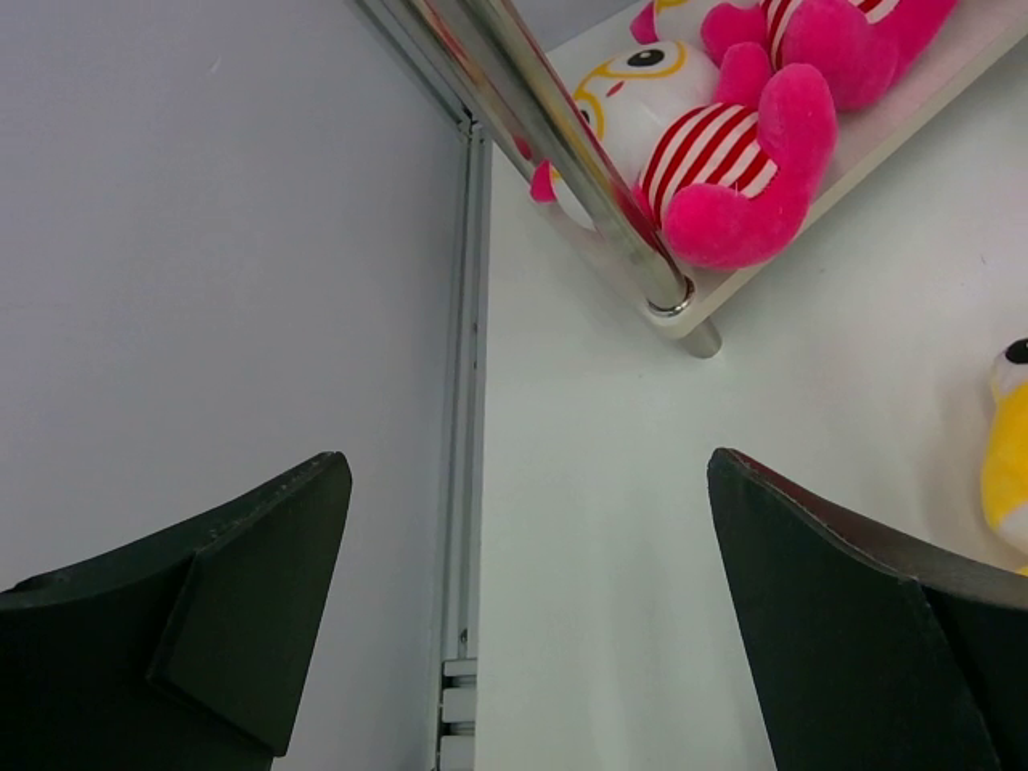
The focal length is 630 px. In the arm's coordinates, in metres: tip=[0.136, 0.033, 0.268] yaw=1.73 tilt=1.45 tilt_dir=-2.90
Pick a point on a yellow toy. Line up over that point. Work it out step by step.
Yellow toy: at (1001, 450)
Where the gripper would land: (780, 637)
Error right in the image ≈ 0.118 m
Error up in the image ≈ 0.060 m
Image right, in the arm's axes = (cos(yaw), sin(yaw)) = (cos(1.73), sin(1.73)) = (-0.159, 0.987)
Image up, in the arm's axes = (-sin(yaw), cos(yaw)) = (-0.987, -0.159)
Move = error right × image right + error up × image up = 0.118 × (-0.159, 0.987) + 0.060 × (-0.987, -0.159) = (-0.078, 0.107) m
Goal = tip + move = (0.136, 0.033) + (-0.078, 0.107) = (0.058, 0.140) m
Distance to move = √((-0.078)² + 0.107²) = 0.132 m
Lined up to begin with (within 0.02 m)? 0.132 ≥ 0.02, so no
